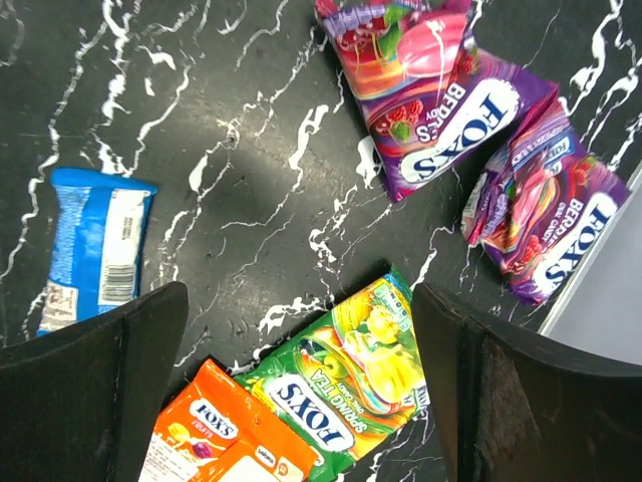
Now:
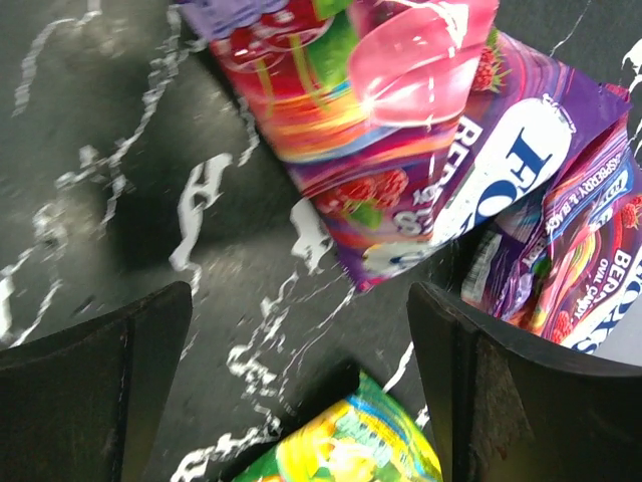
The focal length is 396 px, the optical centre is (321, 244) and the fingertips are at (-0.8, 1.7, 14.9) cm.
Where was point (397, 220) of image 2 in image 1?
[417, 131]
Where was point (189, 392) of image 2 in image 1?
[281, 256]
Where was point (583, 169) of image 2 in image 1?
[534, 128]
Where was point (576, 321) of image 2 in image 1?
[543, 244]
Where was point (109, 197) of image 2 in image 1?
[266, 119]
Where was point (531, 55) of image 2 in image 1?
[495, 59]
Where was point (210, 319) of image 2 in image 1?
[302, 206]
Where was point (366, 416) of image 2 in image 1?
[394, 289]
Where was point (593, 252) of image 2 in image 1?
[554, 196]
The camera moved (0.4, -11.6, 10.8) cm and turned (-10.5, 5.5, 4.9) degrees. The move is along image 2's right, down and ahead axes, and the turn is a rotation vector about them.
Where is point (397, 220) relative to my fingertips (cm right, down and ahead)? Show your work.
Match in image 1: (417, 131)
Lens distortion: small
Without the rotation = (417, 131) rotated by (10.5, -5.5, -4.9) degrees = (369, 43)
Parallax in y = 43 - 220 = -177 px
Pixels from centre = 43 - 244 = -201 px
Depth = (focal length * move down - pixels from centre * move ahead) / parallax = (396 * (-11.6) - (-201) * 10.8) / (-177) = (-4593.6 - (-2170.8)) / (-177) = -2422.8 / (-177) = 13.7 cm
Right of the camera = (x - centre x) * depth / focal length = (397 - 321) * 13.7 / 396 = 2.6 cm
Down from the camera = (y - centre y) * depth / focal length = (220 - 244) * 13.7 / 396 = -0.8 cm
From the fingertips = (right, down, depth) - fingertips = (2.6, -0.8, 13.7) - (-0.8, 1.7, 14.9) = (3.4, -2.5, -1.2) cm
Between the fingers? no
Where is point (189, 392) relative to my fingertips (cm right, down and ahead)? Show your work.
Match in image 1: (281, 256)
Lens distortion: small
Without the rotation = (281, 256) rotated by (10.5, -5.5, -4.9) degrees = (239, 188)
Parallax in y = 188 - 392 = -204 px
Pixels from centre = 188 - 244 = -56 px
Depth = (focal length * move down - pixels from centre * move ahead) / parallax = (396 * (-11.6) - (-56) * 10.8) / (-204) = (-4593.6 - (-604.8)) / (-204) = -3988.8 / (-204) = 19.6 cm
Right of the camera = (x - centre x) * depth / focal length = (189 - 321) * 19.6 / 396 = -6.5 cm
Down from the camera = (y - centre y) * depth / focal length = (392 - 244) * 19.6 / 396 = 7.3 cm
From the fingertips = (right, down, depth) - fingertips = (-6.5, 7.3, 19.6) - (-0.8, 1.7, 14.9) = (-5.7, 5.6, 4.7) cm
Between the fingers? no
